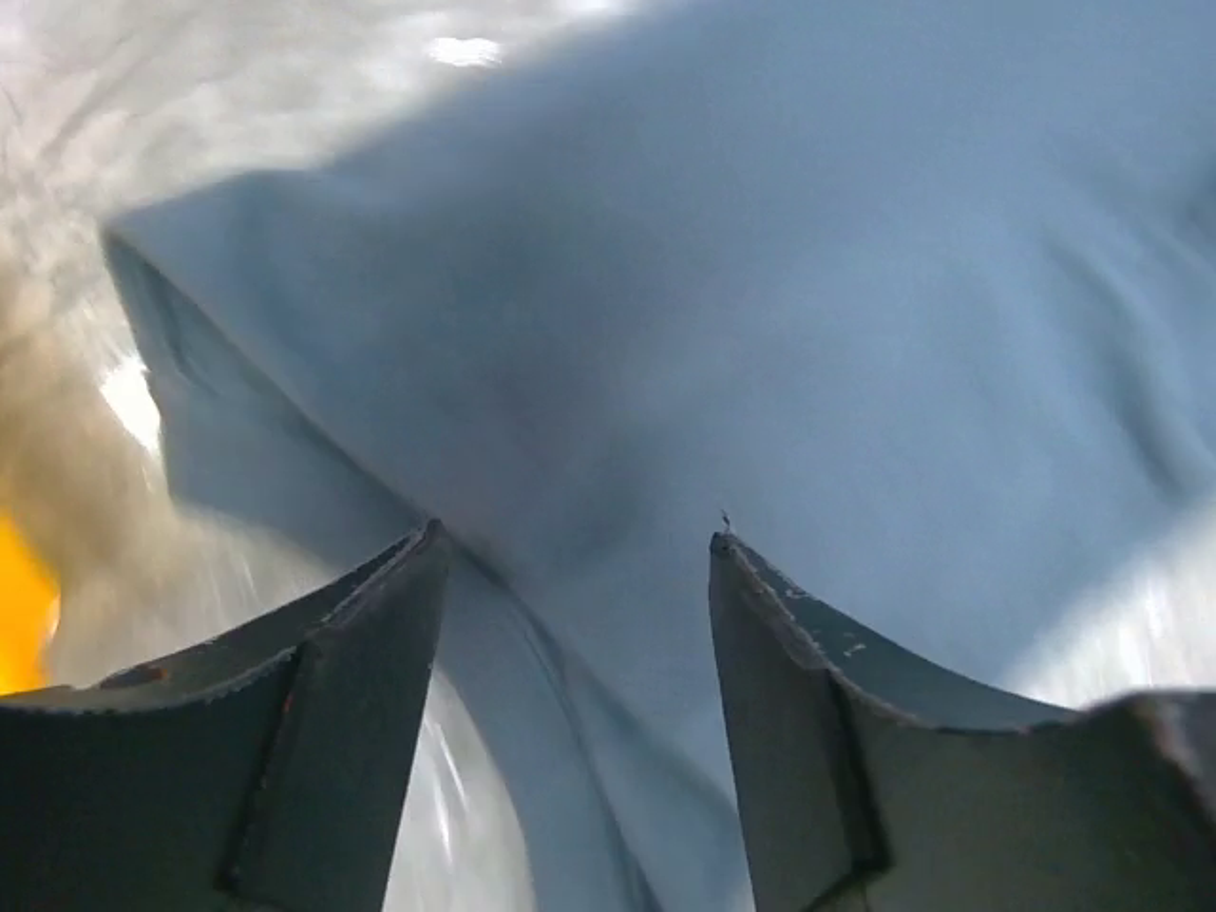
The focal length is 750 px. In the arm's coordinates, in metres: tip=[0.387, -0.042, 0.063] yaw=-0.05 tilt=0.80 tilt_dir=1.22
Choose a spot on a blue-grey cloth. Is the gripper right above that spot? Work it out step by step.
Blue-grey cloth: pixel (842, 276)
Spot straight below the gripper: (528, 504)
Error right in the picture ≈ 0.093 m
Error up in the picture ≈ 0.064 m
Picture right, in the arm's axes = (cos(yaw), sin(yaw)) = (cos(-0.05), sin(-0.05)) = (0.999, -0.050)
Picture up, in the arm's axes = (-sin(yaw), cos(yaw)) = (0.050, 0.999)
Move = error right × picture right + error up × picture up = 0.093 × (0.999, -0.050) + 0.064 × (0.050, 0.999) = (0.096, 0.059) m
Goal = tip + move = (0.387, -0.042) + (0.096, 0.059) = (0.483, 0.017) m
Length of the move = √(0.096² + 0.059²) = 0.113 m
Lined up (within 0.02 m)? 0.113 ≥ 0.02, so no
